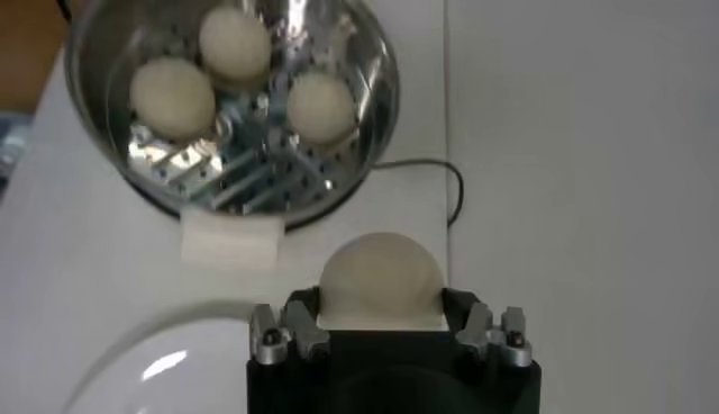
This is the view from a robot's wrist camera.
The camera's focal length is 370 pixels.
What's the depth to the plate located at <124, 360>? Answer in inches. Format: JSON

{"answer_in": 16.2}

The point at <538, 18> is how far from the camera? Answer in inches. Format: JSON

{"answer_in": 18.2}

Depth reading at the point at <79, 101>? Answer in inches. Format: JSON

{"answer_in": 11.7}

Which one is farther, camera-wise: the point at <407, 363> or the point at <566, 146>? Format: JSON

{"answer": "point at <566, 146>"}

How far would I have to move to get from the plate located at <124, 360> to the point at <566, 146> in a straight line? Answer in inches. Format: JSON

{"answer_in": 21.3}

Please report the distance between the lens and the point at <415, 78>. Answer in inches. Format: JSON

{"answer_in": 26.2}

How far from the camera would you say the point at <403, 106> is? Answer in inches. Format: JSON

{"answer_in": 25.3}

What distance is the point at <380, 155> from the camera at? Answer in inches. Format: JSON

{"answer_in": 13.7}

